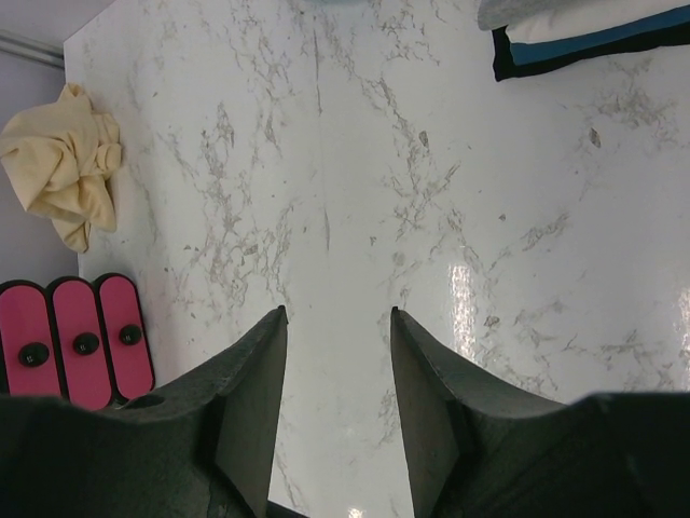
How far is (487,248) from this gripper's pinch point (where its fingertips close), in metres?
0.220

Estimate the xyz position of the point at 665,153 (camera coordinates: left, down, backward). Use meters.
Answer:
(-0.205, -0.067, -0.264)

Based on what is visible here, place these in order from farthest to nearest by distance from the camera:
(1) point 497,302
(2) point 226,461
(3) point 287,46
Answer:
(3) point 287,46
(1) point 497,302
(2) point 226,461

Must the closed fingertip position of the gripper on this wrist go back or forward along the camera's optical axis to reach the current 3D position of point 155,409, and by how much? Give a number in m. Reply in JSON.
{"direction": "back", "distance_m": 0.082}

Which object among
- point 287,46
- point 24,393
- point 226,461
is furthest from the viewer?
point 24,393

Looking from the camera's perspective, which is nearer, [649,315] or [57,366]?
[649,315]

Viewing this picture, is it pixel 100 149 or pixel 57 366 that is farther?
pixel 100 149

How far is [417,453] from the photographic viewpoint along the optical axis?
9.9cm

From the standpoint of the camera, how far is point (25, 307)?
1.718ft

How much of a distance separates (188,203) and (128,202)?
15.7 cm

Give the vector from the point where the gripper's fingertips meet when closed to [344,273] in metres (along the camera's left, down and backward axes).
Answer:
(-0.003, -0.007, -0.267)

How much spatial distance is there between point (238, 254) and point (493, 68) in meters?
0.335

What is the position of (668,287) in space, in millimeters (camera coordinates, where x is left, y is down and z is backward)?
(-208, 18, -267)

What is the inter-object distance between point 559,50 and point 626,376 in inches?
8.69

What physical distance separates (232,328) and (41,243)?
1.647 feet

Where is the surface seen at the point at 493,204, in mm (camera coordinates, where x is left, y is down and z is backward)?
(-117, -43, -329)

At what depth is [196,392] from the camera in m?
0.079

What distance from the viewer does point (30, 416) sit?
0.111 feet

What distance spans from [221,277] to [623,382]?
0.427 m

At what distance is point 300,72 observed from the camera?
438 millimetres

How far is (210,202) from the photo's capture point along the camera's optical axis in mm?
534

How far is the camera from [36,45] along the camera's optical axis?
0.753 m

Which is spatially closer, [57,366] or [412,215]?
[412,215]

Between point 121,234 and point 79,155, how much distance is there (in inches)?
5.22

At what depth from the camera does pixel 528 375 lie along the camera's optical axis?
12.58 inches

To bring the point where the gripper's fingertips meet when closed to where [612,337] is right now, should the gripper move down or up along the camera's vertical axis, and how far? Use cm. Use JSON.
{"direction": "down", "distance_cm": 3.2}

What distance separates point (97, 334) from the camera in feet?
1.895
